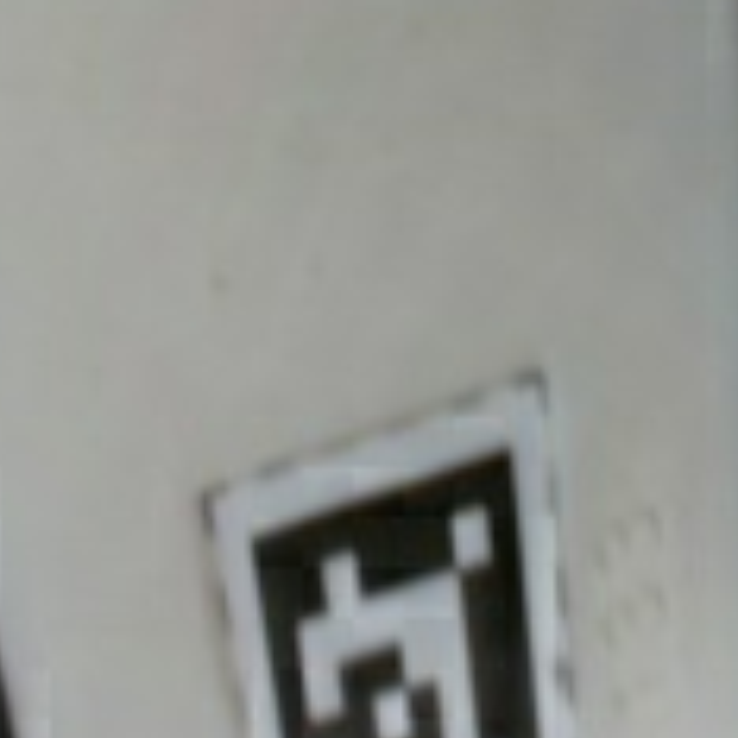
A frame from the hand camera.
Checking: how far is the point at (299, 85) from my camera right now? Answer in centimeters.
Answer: 6.7 cm
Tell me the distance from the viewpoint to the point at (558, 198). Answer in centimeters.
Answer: 6.9 cm
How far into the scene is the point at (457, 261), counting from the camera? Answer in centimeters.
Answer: 7.0 cm
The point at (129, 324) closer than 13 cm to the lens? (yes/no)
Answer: yes
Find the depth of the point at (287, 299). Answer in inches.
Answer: 2.8 in
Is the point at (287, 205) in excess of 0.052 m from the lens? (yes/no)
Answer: yes
